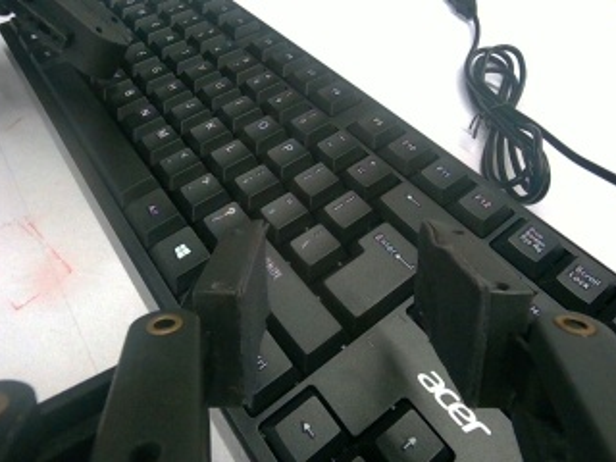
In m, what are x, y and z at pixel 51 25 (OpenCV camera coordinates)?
(-0.117, -0.093, 0.188)

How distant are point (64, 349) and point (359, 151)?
0.13 m

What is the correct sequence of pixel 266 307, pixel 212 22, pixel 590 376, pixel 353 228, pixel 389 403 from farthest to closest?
pixel 212 22 > pixel 353 228 > pixel 389 403 > pixel 266 307 > pixel 590 376

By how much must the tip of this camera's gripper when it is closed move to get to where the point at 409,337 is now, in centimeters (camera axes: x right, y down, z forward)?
(2.3, 2.7, 1.7)

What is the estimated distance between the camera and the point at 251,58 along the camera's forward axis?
21.3cm

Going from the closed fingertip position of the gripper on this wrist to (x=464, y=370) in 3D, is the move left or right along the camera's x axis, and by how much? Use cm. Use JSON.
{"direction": "right", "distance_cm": 2.1}

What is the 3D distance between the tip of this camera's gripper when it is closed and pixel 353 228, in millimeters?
39

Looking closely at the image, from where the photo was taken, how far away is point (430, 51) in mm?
257

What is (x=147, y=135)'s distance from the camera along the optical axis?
7.16 inches

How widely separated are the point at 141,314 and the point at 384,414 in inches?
3.63

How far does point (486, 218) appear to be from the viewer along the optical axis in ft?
0.49

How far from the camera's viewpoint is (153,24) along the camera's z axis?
0.24m

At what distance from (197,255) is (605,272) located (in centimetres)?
13.6

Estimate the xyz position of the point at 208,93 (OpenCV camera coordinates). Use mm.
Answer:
(-47, -65, 197)

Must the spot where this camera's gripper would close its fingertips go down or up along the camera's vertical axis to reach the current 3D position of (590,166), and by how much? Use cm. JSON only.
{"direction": "up", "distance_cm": 2.9}

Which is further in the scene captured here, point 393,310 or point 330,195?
point 330,195

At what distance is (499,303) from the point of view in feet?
0.23

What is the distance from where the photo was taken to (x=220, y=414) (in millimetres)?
122

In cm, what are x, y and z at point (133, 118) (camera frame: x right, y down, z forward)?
(-7.9, -5.1, 18.9)

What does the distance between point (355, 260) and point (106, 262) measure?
100mm

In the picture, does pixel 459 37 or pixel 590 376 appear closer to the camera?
pixel 590 376

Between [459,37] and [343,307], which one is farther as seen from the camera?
[459,37]

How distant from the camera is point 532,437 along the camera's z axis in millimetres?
68

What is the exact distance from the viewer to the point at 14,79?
243 mm

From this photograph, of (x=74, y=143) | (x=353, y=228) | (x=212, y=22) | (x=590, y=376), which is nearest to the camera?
(x=590, y=376)

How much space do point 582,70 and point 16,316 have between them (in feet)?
1.03

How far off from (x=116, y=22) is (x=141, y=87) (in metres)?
0.03
